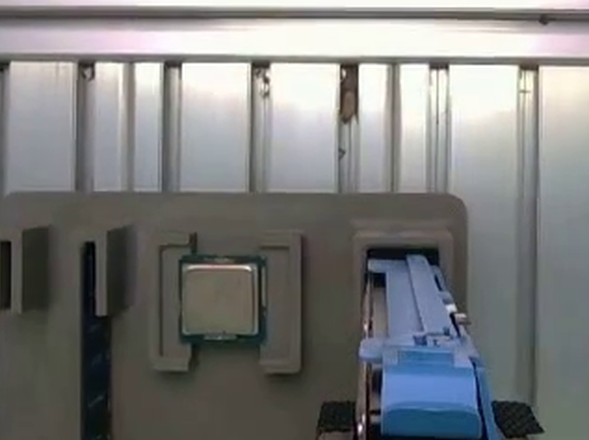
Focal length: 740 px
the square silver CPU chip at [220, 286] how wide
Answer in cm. 3.4
